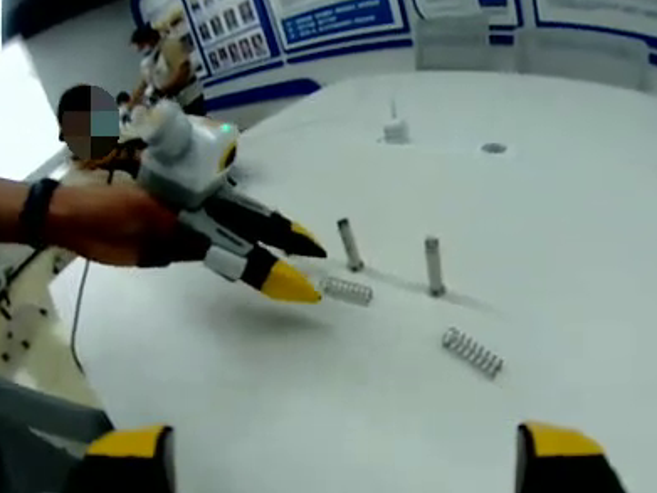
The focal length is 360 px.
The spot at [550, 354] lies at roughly 0.2 meters from the camera.
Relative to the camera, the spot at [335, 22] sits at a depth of 2.2 meters.
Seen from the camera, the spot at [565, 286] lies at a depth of 0.3 meters.
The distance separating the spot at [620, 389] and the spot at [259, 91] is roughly 3.5 meters.
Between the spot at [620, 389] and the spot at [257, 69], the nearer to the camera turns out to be the spot at [620, 389].
